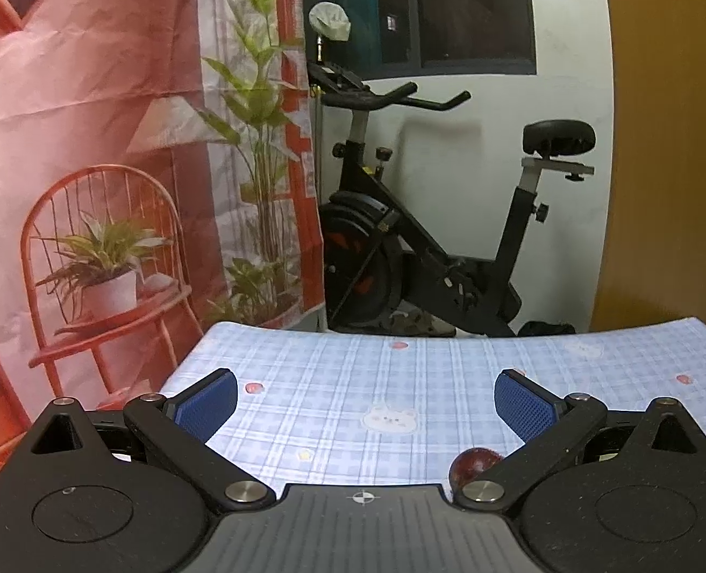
Tell me which of pixel [63, 180] and pixel [694, 214] sits nearer to the lens.
Answer:
pixel [694, 214]
How far is pixel [650, 138] from me, looking through this camera in centimeters?
Answer:
53.2 cm
How far off is pixel [251, 217] from whoever took this picture in centimeters?
Answer:
110.7 cm
What's the z-distance of pixel [379, 328] from the camera in centimeters?
Answer:
151.7 cm
how far away is pixel [694, 214] from pixel [650, 138]
Measure in centimeters.
Answer:
16.1 cm
